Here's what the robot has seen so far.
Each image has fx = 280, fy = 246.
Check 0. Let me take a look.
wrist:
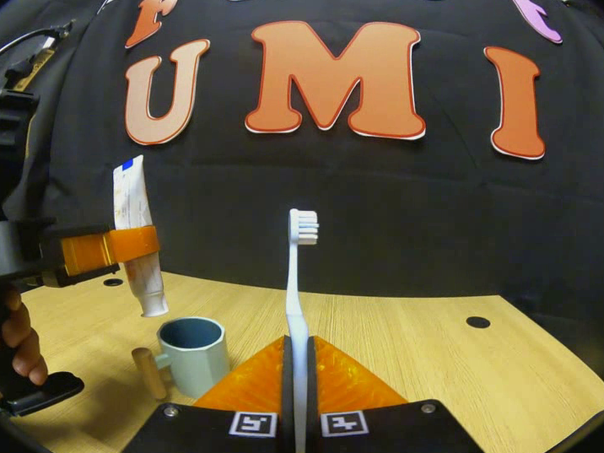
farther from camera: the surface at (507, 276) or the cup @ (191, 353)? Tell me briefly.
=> The surface at (507, 276) is the more distant one.
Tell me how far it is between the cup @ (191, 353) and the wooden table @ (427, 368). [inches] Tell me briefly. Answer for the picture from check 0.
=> roughly 11.4 in
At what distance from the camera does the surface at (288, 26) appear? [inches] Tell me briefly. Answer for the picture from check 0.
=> About 16.0 in.
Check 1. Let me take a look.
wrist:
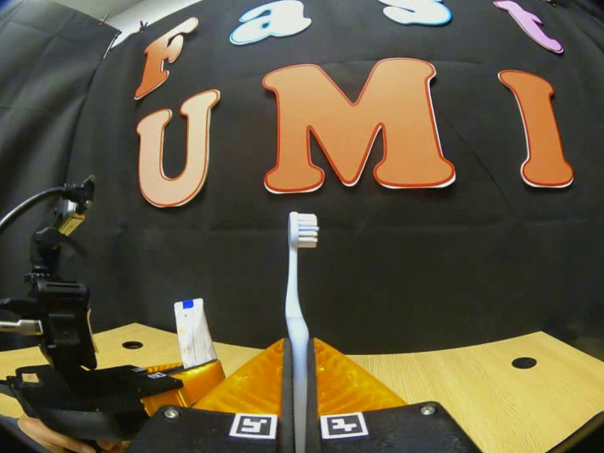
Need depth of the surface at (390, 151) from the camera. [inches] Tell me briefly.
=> It's roughly 16.4 in from the lens.
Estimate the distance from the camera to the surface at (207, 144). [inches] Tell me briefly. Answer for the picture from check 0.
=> Close to 20.2 in.
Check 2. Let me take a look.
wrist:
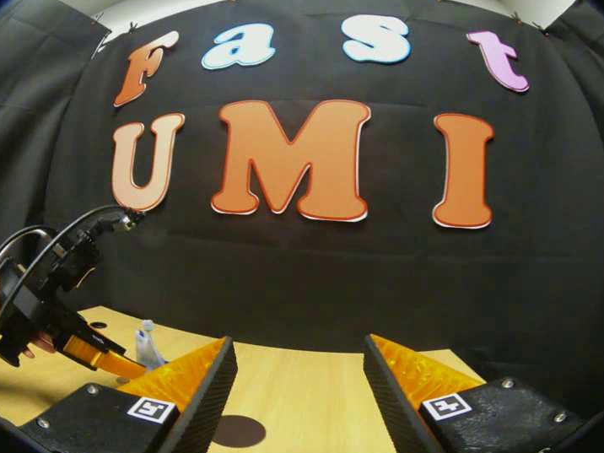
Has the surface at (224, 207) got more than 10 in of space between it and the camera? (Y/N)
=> Y
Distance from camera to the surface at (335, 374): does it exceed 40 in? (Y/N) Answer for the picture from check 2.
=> N
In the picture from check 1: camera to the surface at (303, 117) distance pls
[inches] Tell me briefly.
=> Roughly 17.9 in from the viewpoint.
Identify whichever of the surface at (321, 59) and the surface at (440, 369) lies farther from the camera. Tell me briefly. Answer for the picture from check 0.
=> I'd go with the surface at (321, 59).
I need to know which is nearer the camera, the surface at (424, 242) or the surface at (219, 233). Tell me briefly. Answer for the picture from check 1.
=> Should be the surface at (424, 242).
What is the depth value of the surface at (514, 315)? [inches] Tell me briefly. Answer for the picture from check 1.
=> Looks like 14.8 in.
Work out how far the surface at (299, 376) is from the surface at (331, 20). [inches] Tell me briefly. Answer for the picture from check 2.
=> It's about 38.6 in.
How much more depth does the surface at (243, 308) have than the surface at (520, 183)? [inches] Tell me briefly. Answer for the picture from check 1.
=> Around 6.8 in deeper.
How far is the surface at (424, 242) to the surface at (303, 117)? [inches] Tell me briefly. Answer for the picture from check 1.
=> My estimate is 12.9 in.
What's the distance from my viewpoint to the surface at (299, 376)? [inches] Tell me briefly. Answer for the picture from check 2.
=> Approximately 18.0 in.
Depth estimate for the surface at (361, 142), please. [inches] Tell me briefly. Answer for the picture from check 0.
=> The camera is 17.6 in from the surface at (361, 142).
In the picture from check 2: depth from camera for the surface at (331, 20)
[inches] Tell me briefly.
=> The camera is 20.7 in from the surface at (331, 20).
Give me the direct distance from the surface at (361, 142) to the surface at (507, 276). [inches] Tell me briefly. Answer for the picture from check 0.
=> Around 17.8 in.
